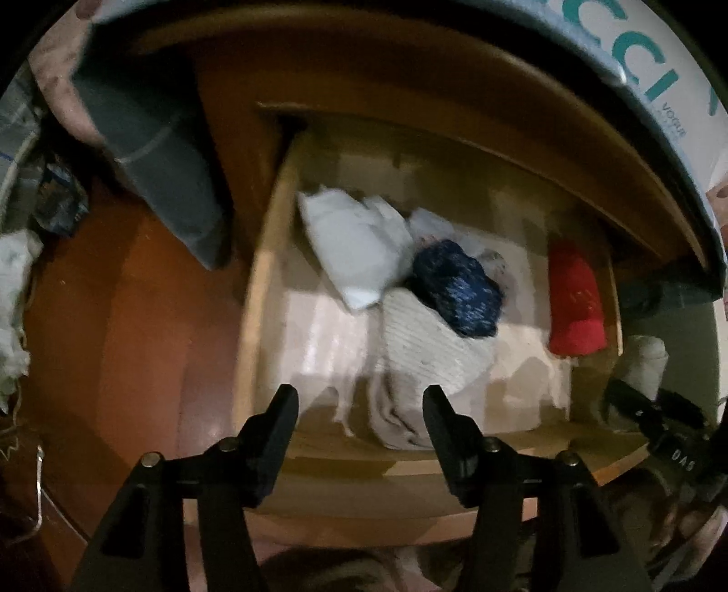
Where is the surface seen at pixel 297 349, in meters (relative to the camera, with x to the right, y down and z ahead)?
(-0.053, 0.030, 0.230)

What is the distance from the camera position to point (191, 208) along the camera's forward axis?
7.26 inches

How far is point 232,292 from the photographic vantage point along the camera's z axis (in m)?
0.504

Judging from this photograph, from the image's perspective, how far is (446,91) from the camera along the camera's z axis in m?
0.095

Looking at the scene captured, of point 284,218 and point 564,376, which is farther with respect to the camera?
point 564,376

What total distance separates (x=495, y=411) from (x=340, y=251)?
0.214 meters

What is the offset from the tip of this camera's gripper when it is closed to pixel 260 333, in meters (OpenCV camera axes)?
(-0.061, -0.022, 0.033)

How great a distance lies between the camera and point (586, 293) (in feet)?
0.767

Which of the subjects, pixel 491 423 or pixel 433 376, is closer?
pixel 433 376

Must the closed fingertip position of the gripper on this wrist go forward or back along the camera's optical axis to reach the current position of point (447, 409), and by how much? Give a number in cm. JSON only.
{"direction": "back", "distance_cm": 3.4}

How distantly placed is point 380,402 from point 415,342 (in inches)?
2.02

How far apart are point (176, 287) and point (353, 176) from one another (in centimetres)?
43.8

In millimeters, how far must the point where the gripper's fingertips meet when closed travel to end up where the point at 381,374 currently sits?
82

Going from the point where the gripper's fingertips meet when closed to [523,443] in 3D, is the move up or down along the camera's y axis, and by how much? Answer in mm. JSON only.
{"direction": "down", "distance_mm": 76}

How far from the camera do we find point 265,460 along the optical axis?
0.072 metres

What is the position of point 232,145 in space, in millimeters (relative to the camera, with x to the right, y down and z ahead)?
(-82, -108, 143)

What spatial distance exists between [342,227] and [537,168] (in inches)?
5.93

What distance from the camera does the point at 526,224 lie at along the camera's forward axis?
30.1 cm

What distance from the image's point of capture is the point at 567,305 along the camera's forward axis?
10.09 inches

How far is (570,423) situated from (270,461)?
13.73 inches

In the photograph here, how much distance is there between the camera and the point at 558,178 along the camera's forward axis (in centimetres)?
12.8

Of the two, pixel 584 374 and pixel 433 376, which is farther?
pixel 584 374

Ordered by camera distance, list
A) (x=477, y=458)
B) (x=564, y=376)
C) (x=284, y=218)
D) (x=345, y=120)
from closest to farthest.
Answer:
(x=477, y=458), (x=284, y=218), (x=345, y=120), (x=564, y=376)

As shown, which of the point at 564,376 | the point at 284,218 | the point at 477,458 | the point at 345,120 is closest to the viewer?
the point at 477,458

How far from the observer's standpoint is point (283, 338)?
22.9 cm

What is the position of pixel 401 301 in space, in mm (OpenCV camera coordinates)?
(32, -9, 215)

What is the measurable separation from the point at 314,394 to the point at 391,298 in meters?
0.101
